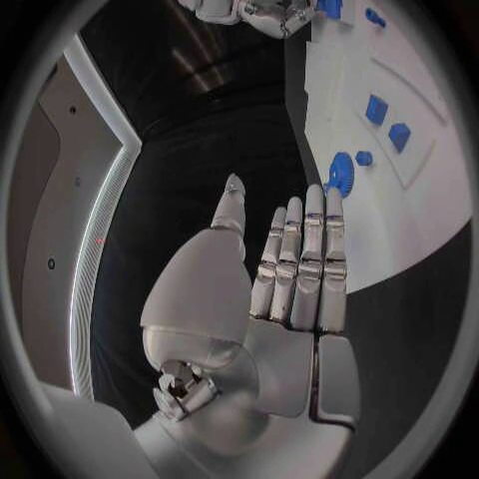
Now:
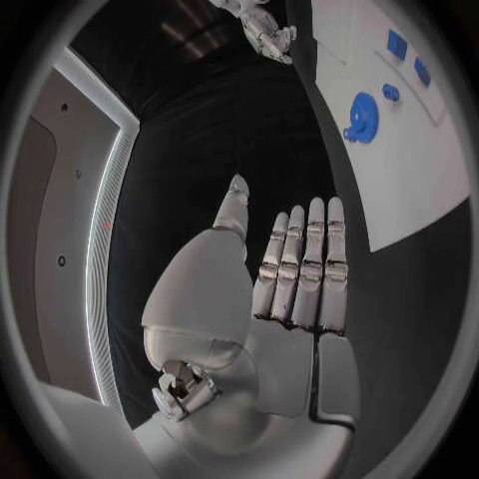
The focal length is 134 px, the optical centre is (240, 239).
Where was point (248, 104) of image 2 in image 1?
[245, 142]
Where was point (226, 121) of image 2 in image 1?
[222, 157]
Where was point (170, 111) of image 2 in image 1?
[171, 137]
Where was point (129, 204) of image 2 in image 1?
[123, 222]
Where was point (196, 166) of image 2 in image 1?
[189, 198]
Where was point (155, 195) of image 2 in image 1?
[148, 219]
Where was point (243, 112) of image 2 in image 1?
[239, 150]
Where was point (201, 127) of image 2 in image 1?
[198, 159]
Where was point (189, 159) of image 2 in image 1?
[184, 189]
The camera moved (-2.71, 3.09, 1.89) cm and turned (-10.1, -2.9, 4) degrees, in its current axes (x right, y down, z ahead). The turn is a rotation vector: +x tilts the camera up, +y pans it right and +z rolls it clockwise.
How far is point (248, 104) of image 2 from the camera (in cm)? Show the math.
Same point in image 1: (245, 142)
Lens distortion: too large to triangulate
Estimated depth ~ 70.1 cm
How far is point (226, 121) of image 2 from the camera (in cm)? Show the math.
Same point in image 1: (222, 157)
Lens distortion: too large to triangulate
Estimated depth ~ 72.6 cm
